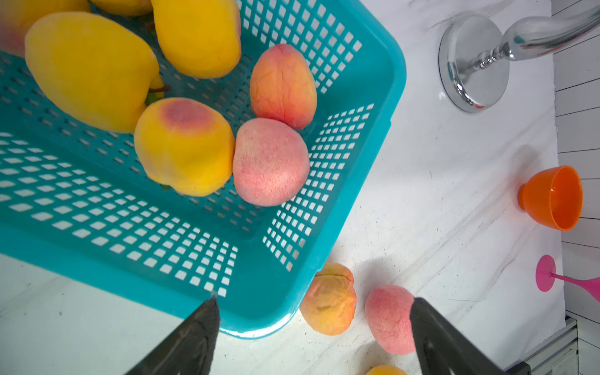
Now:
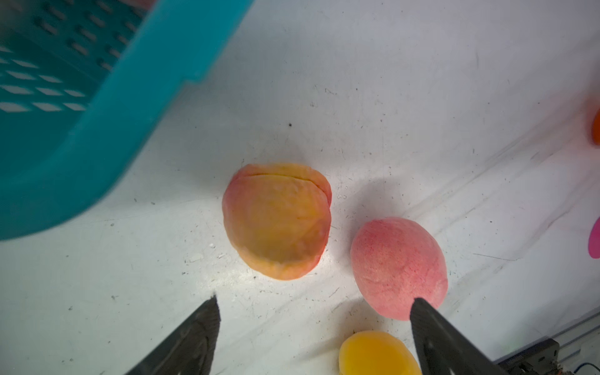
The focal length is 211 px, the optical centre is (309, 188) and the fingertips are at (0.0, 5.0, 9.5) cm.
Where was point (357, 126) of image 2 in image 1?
[362, 228]
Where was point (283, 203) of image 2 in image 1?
[332, 293]
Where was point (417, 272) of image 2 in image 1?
[407, 323]
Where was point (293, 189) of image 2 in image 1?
[336, 284]
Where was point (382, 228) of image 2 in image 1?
[384, 295]
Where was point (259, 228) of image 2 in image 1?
[321, 308]
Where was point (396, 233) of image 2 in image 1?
[392, 298]
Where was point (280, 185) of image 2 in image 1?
[329, 282]
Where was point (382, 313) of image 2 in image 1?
[389, 351]
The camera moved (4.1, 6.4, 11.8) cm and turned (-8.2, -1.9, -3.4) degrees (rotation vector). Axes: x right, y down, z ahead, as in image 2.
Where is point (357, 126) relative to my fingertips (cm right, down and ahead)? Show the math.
Match in image 1: (362, 228)
Lens distortion: small, but non-square pixels can throw off triangulation
Depth ~ 18.4 cm
Right of the camera ~ 4.2 cm
Down from the camera ~ -5.1 cm
Offset = (right, down, depth) - fingertips = (4.2, -5.1, 18.4) - (0.0, 5.0, 9.5) = (4.2, -10.1, 8.9) cm
Is that point where the fingertips would close? no
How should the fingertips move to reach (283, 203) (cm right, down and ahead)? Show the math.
Match in image 1: (332, 293)
Lens distortion: small, but non-square pixels can throw off triangulation
Depth ~ 11.2 cm
Right of the camera = (x - centre x) * depth / focal length = (283 - 309) * 11.2 / 211 = -1.4 cm
Down from the camera = (y - centre y) * depth / focal length = (203 - 188) * 11.2 / 211 = 0.8 cm
Offset = (right, down, depth) - fingertips = (-1.4, 0.8, 11.2) - (0.0, 5.0, 9.5) = (-1.4, -4.2, 1.7) cm
Is that point where the fingertips would close? no
